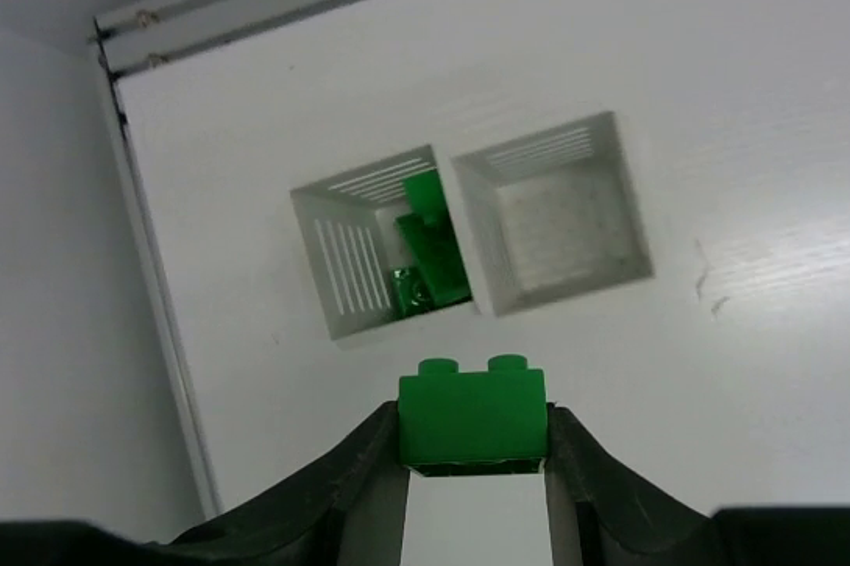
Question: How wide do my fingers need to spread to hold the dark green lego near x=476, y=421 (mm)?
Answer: about 22 mm

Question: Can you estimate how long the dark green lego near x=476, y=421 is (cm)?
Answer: about 3.2 cm

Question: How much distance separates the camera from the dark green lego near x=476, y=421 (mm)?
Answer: about 132 mm

